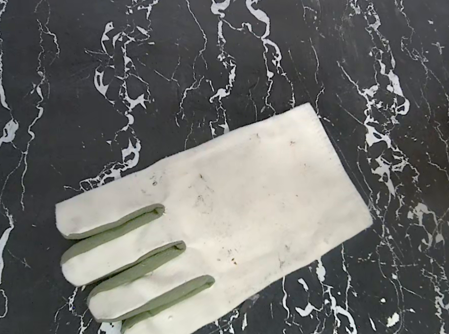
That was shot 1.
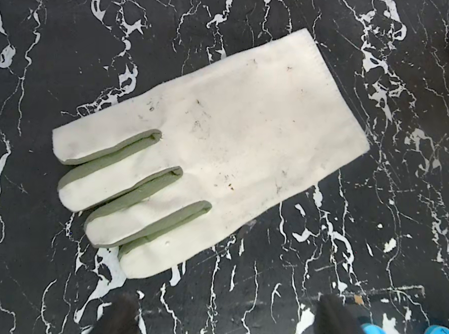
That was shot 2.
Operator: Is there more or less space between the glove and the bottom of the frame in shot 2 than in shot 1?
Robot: more
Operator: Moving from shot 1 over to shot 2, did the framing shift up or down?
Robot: down
